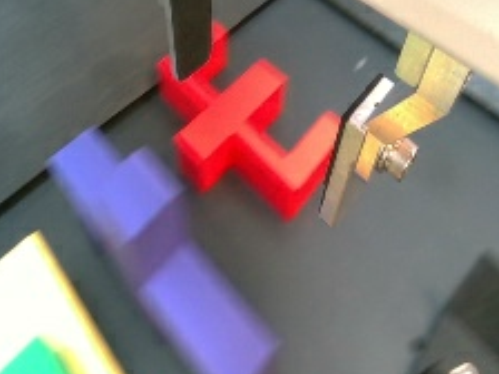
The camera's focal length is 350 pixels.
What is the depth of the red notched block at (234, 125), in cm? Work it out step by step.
Physical span ≈ 16.0 cm
Edges: (158, 67), (315, 188)
Span in pixels = √((315 - 158)² + (188 - 67)²) = 198 px
Depth = focal length × physical span / span in pixels = 350 × 16.0 / 198 = 28.3 cm
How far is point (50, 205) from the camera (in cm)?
27.9
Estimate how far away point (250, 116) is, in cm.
28.7
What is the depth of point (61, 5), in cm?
28.4
